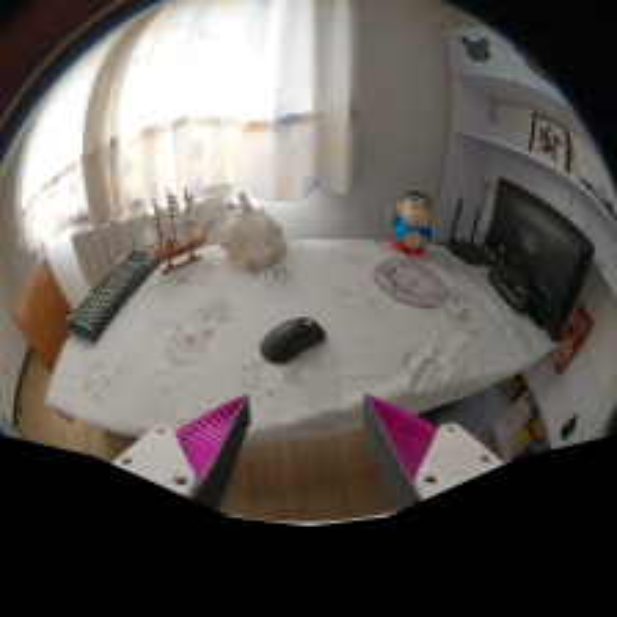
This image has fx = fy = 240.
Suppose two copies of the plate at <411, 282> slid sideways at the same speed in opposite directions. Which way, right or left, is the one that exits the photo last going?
left

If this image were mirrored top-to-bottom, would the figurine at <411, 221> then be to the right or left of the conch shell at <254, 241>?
right

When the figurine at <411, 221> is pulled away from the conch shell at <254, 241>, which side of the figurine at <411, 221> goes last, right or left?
left

